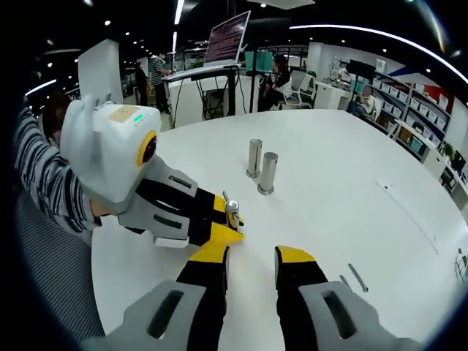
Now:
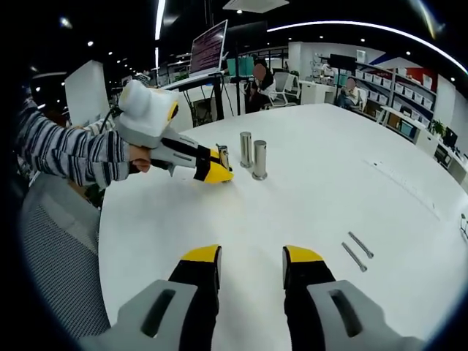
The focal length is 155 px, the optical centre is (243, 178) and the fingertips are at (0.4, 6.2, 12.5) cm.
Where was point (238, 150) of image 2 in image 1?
[245, 155]
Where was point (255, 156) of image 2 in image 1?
[264, 169]
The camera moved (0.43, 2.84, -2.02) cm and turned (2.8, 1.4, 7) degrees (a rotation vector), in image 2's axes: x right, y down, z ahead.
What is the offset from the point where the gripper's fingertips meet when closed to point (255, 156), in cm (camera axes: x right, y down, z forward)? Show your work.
Match in image 1: (264, 169)
Lens distortion: small
With the camera's turn undone = (264, 169) rotated by (-2.8, -1.4, -7) degrees = (259, 174)
Disparity in y = 174 - 156 = 18 px
Pixels from centre = 174 - 178 = -4 px
Depth = (focal length × move down - pixels from centre × move ahead) / disparity = (155 × 2.84 - (-4) × (-2.02)) / 18 = (440.2 - 8.08) / 18 = 432.12 / 18 = 24.0 cm
Right of the camera ≈ 2.0 cm
Down from the camera ≈ -3.6 cm
Offset = (right, down, depth) - fingertips = (2.0, -3.6, 24.0) - (0.4, 6.2, 12.5) = (1.6, -9.8, 11.5) cm
Between the fingers? no
